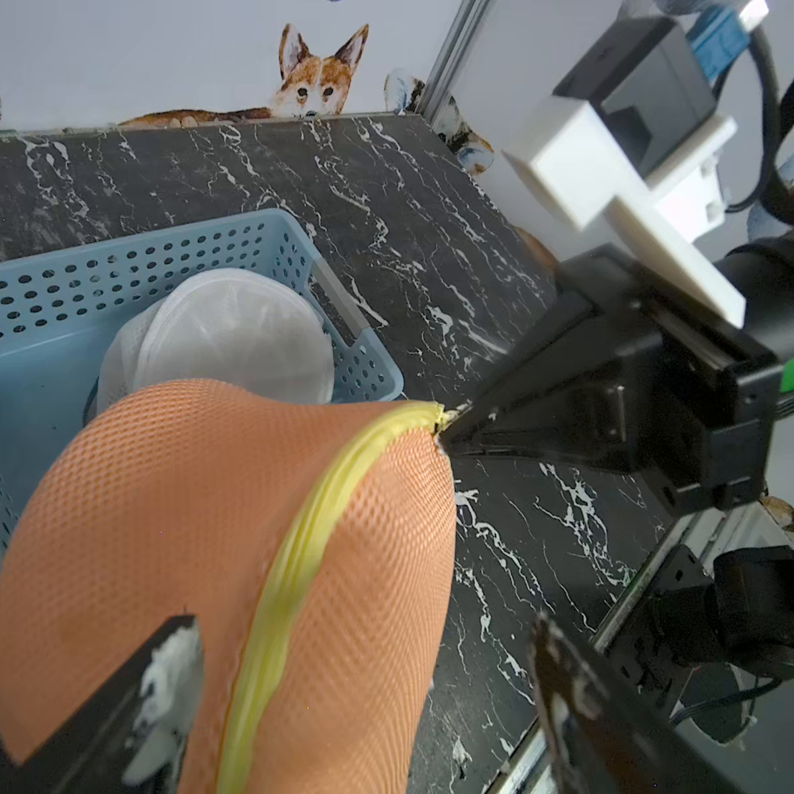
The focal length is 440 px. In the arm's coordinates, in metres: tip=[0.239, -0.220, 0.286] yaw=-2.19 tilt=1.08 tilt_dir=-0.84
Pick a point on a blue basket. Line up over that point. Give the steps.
Blue basket: pixel (1, 335)
Spot straight below the gripper: (220, 674)
Gap right in the picture ≈ -0.195 m
Gap up in the picture ≈ 0.199 m
Picture right, in the arm's axes = (cos(yaw), sin(yaw)) = (cos(-2.19), sin(-2.19)) = (-0.580, -0.814)
Picture up, in the arm's axes = (-sin(yaw), cos(yaw)) = (0.814, -0.580)
Move = gap right × picture right + gap up × picture up = -0.195 × (-0.580, -0.814) + 0.199 × (0.814, -0.580) = (0.275, 0.043) m
Target = tip + move = (0.239, -0.220) + (0.275, 0.043) = (0.514, -0.177) m
Length of the move = √(0.275² + 0.043²) = 0.278 m
Lined up to begin with (within 0.02 m)? 0.278 ≥ 0.02, so no
